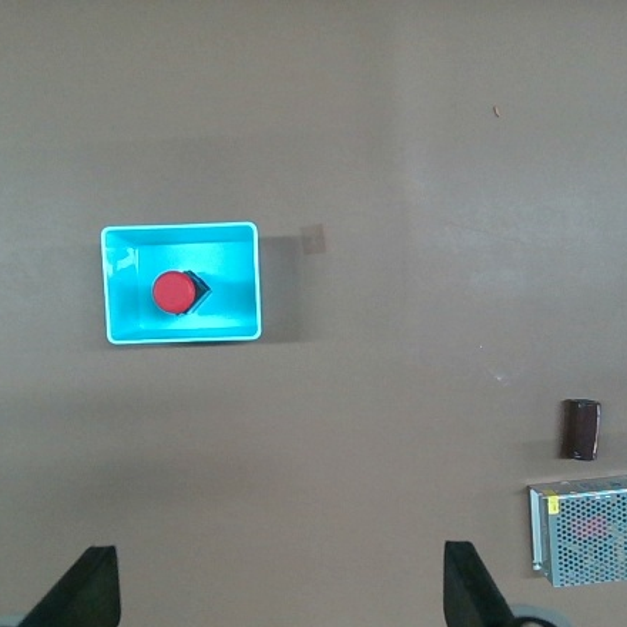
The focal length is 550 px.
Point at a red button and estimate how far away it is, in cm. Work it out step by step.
Location: (174, 288)
Opposite edges: (153, 292), (195, 292)
Span in the image = 195 − 153 = 42 px
Real span ≈ 3.8 cm
Distance from the camera = focal length × real span ÷ span in the image = 550 × 3.8 ÷ 42 = 49.8 cm
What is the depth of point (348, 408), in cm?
59.1
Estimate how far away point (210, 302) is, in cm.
58.0
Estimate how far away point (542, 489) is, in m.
0.586
